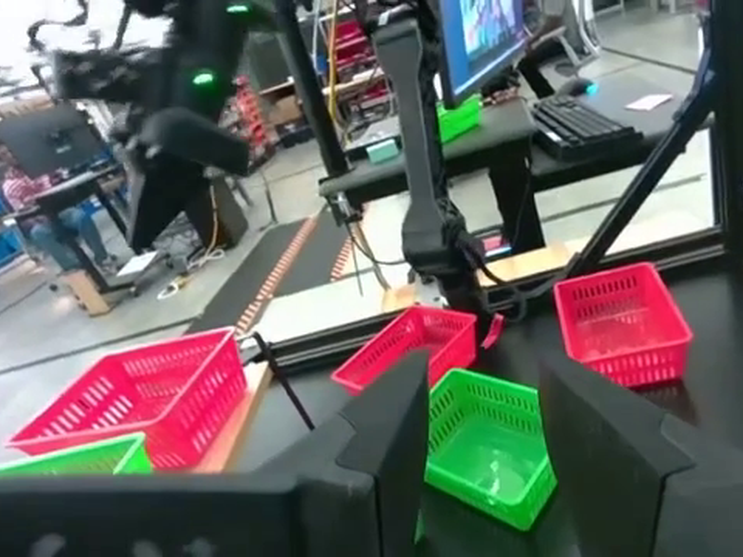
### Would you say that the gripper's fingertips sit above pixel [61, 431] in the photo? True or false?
True.

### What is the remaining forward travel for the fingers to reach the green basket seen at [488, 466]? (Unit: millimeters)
300 millimeters.

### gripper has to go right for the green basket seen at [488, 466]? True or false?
True.

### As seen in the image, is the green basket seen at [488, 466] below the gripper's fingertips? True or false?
True.

